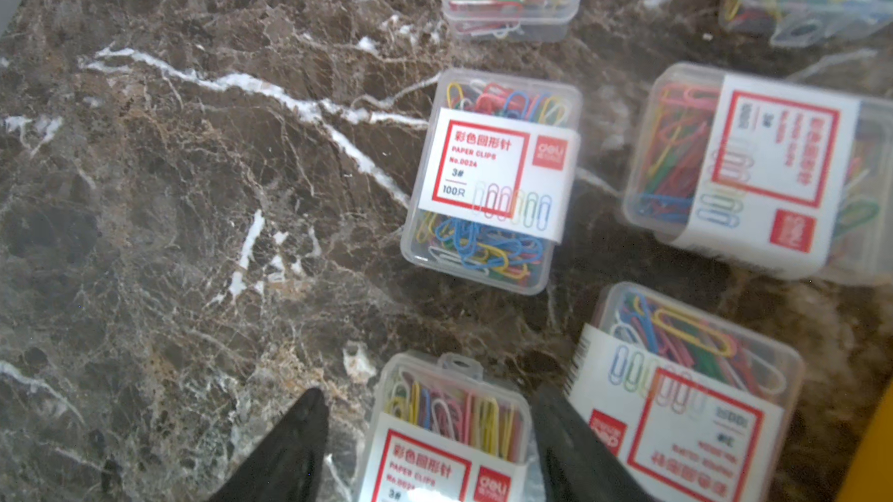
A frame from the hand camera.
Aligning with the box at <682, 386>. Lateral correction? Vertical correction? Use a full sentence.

The alignment correction needed for the box at <682, 386> in the gripper frame is 7 cm right and 0 cm up.

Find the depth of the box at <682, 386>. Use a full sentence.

Along the camera's viewing axis, the box at <682, 386> is 10 cm out.

